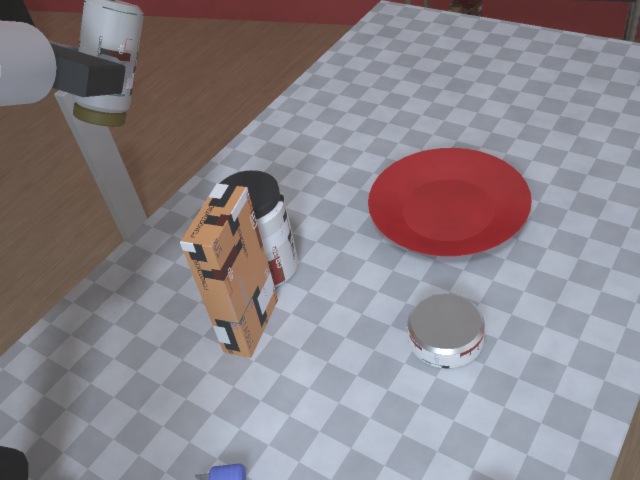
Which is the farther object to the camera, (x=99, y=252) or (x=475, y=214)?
(x=99, y=252)

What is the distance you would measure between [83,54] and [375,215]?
0.422 m

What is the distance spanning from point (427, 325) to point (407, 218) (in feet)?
0.683

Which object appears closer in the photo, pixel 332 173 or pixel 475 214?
pixel 475 214

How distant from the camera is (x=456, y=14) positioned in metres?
1.300

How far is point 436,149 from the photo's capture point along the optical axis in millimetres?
985

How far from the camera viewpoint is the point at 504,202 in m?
0.912

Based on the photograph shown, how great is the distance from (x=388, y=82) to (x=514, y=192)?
358 millimetres

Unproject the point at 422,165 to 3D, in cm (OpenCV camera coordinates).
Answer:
(14.7, -10.7, 97.8)

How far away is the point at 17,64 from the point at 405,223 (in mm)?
525

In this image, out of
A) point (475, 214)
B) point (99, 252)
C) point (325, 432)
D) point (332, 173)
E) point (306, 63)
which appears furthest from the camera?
point (306, 63)

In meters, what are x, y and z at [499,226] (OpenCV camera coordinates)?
(0.233, -0.018, 0.881)

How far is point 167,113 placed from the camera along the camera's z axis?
110.19 inches

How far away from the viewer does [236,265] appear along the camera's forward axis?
0.724m

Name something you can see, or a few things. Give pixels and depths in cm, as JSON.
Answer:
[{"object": "jar", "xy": [114, 39], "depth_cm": 69.8}, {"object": "can", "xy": [446, 331], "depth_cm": 74.6}]

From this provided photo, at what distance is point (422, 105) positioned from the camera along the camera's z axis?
1107 millimetres

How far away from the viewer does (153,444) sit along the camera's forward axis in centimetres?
73.5

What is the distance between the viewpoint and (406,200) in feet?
3.108
